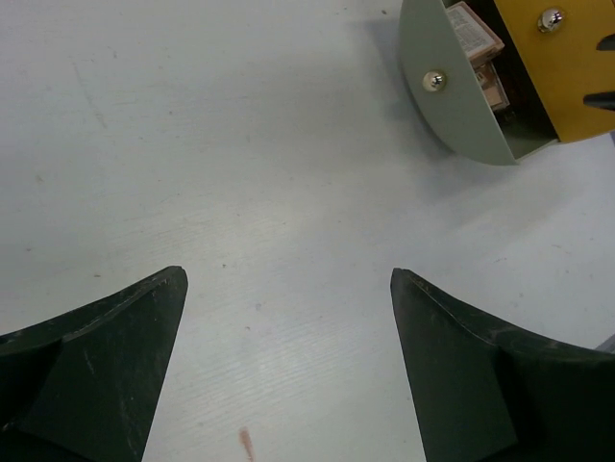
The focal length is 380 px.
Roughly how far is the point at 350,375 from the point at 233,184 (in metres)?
0.202

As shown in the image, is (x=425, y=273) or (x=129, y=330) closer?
(x=129, y=330)

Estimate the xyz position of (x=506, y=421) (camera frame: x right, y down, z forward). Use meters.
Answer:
(0.037, 0.033, 0.066)

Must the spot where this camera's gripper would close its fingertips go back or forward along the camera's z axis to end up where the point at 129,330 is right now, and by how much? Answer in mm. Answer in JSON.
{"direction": "back", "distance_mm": 45}

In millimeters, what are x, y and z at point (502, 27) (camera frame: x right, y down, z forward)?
(219, -224, 404)

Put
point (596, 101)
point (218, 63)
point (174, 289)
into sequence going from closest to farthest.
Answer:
point (174, 289) < point (596, 101) < point (218, 63)

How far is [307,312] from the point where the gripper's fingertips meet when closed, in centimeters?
19.5

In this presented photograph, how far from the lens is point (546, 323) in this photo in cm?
46.0

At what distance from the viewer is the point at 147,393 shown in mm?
116

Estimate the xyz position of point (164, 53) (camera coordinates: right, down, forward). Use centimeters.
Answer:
(-11.9, -15.9, 32.8)

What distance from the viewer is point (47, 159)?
0.277m

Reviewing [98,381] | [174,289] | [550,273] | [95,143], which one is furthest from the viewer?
[550,273]

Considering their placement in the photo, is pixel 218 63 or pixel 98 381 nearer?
pixel 98 381

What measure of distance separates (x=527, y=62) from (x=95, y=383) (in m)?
0.446

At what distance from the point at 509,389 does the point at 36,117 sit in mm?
336

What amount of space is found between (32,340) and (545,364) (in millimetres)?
96

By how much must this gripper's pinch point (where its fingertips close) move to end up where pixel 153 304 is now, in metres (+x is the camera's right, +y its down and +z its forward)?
(-0.042, 0.006, -0.029)

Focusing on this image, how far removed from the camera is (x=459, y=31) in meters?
0.383

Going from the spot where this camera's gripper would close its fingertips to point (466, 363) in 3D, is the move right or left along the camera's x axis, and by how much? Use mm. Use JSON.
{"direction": "right", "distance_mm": 42}

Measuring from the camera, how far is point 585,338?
19.08 inches

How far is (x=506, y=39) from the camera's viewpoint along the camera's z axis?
0.402 m

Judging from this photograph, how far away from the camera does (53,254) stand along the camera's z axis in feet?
0.876

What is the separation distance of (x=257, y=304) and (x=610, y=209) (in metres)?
0.569

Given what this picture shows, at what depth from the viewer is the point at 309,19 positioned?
0.400 meters

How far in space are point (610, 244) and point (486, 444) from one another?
2.061 feet

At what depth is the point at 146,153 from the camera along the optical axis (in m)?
0.307

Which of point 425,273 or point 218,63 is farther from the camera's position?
point 425,273
